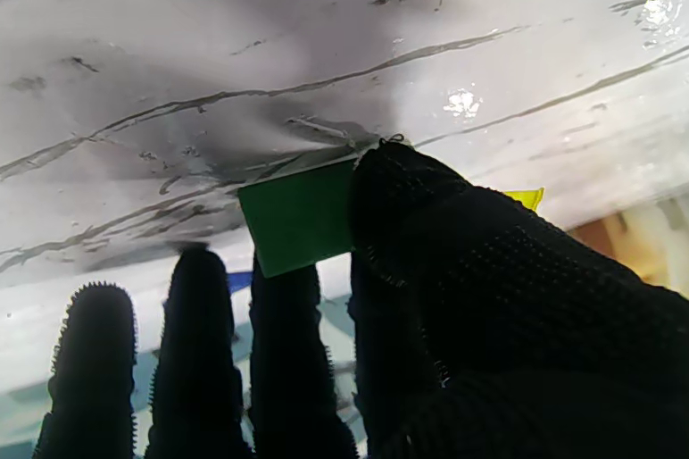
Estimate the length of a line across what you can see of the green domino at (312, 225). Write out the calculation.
True size ≈ 1.7 cm
Endpoints: (296, 172), (323, 260)
Size in pixels = sqrt((323 - 296)^2 + (260 - 172)^2) = 92 px
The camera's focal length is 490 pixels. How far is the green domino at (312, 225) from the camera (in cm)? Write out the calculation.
Depth = focal length * true size / size in pixels = 490 * 1.7 / 92 = 9.1 cm
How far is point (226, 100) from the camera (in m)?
0.07
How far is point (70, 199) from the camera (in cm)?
8.6
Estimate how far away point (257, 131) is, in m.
0.08
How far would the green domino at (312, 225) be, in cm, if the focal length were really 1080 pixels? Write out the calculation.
Depth = focal length * true size / size in pixels = 1080 * 1.7 / 92 = 20.0 cm
